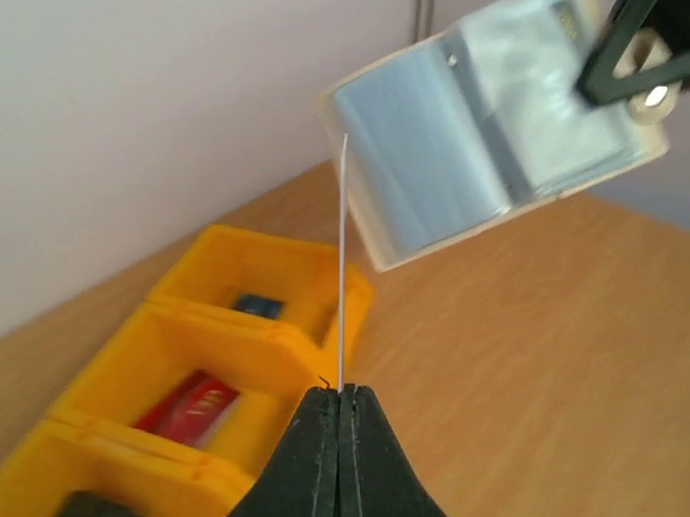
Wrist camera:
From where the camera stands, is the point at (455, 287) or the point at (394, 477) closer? The point at (394, 477)
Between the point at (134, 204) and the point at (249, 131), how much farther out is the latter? 87 mm
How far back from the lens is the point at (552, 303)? 541 mm
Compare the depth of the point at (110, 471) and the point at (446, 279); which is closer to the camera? The point at (110, 471)
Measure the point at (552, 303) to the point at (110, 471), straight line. 447 mm
